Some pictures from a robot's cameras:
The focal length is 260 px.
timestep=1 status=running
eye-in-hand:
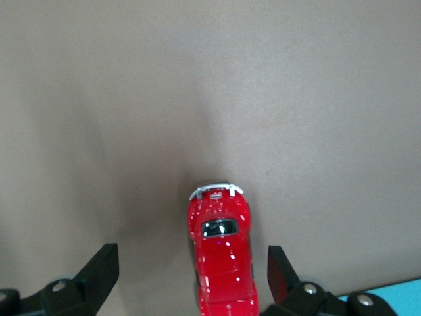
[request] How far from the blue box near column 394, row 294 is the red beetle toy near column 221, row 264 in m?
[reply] 0.149 m
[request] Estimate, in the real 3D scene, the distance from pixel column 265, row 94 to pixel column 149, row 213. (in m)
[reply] 0.123 m
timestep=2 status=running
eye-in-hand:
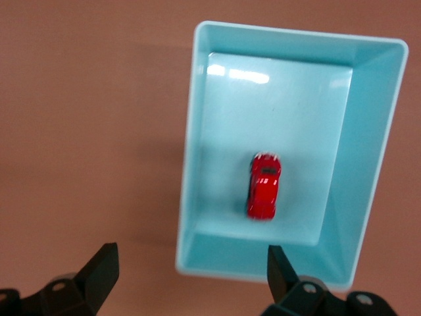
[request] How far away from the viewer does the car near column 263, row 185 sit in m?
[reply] 0.366 m
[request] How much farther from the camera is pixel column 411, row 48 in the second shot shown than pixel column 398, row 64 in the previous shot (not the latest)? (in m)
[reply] 0.192 m
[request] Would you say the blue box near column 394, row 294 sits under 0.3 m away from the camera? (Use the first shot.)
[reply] Yes
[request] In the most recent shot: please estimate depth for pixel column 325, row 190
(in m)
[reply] 0.420 m
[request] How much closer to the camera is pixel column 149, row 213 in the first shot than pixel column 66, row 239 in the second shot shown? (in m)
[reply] 0.265 m
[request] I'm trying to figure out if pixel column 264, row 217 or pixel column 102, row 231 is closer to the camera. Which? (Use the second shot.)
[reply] Pixel column 264, row 217
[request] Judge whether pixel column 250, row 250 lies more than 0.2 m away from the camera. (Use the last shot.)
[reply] Yes
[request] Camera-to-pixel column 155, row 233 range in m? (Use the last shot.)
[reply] 0.449 m
